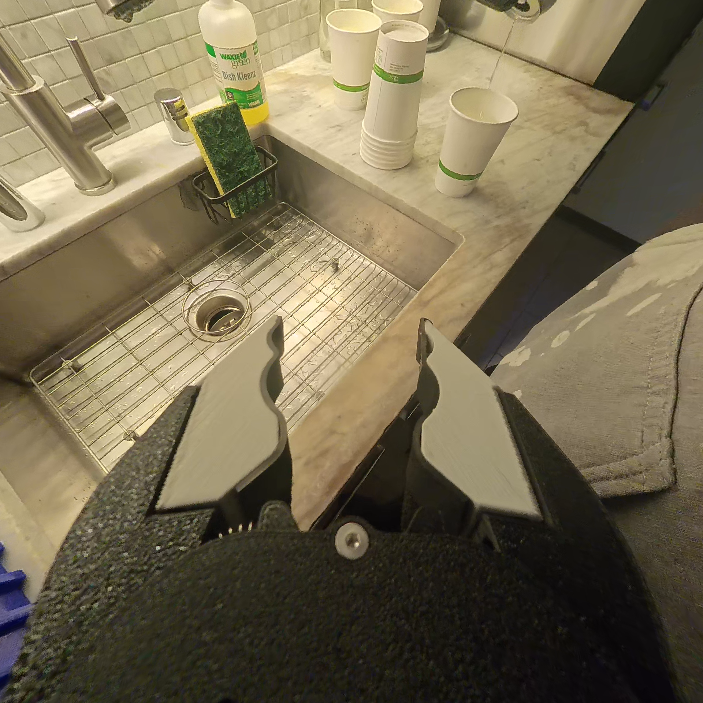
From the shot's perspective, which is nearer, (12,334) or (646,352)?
(646,352)

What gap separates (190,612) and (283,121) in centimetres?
67.6

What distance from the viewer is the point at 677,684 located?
8.0cm

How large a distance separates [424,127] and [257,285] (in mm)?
431

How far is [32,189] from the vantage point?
16.76 inches

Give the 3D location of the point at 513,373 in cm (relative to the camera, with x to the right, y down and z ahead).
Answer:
(12.4, 1.7, 22.5)

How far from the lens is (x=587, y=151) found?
1.778 ft

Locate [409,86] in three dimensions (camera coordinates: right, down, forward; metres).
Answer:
(0.079, -0.358, 0.399)

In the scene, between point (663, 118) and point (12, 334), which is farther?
point (663, 118)

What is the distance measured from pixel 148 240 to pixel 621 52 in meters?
0.97

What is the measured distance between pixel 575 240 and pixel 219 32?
193.7 cm

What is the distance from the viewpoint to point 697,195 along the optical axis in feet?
4.38

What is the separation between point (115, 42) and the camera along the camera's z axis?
0.42m

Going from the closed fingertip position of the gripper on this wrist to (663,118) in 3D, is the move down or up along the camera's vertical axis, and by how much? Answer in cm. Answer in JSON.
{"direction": "up", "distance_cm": 96.0}

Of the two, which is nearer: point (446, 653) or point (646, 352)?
point (446, 653)

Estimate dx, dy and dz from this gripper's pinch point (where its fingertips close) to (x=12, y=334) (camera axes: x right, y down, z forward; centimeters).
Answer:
(-49.0, -1.0, 27.4)

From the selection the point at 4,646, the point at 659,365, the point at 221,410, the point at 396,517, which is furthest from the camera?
the point at 396,517

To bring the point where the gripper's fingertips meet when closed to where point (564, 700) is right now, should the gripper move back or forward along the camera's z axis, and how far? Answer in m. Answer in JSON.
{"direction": "back", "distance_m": 0.116}

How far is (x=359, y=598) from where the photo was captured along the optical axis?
4.5 centimetres

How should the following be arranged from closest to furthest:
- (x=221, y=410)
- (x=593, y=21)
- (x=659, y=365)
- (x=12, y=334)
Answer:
(x=221, y=410) < (x=659, y=365) < (x=12, y=334) < (x=593, y=21)

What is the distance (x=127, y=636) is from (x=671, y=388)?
0.635ft

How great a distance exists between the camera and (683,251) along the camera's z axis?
0.563 feet

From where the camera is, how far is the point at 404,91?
402 millimetres

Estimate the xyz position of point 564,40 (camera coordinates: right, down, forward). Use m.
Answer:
(0.451, -0.660, 0.626)

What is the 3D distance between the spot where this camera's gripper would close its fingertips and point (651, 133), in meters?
1.96

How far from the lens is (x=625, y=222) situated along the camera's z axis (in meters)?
1.57

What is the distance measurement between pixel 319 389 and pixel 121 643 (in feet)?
1.51
